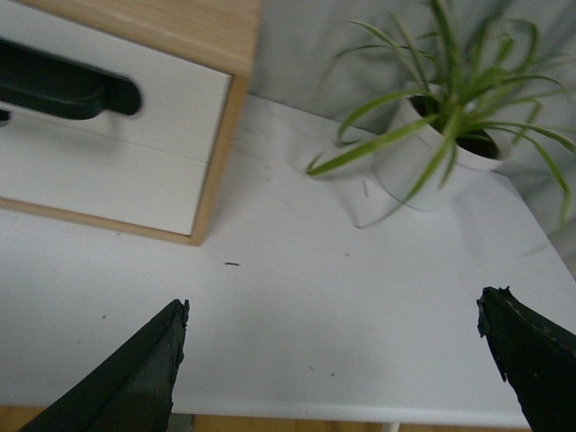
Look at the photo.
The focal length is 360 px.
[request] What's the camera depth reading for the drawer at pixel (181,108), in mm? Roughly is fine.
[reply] 251 mm.
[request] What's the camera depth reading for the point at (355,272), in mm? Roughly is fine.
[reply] 437 mm.
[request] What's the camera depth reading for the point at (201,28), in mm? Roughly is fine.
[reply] 236 mm.
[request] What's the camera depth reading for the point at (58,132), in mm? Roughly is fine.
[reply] 265 mm.
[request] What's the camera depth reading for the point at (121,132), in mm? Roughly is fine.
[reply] 266 mm.
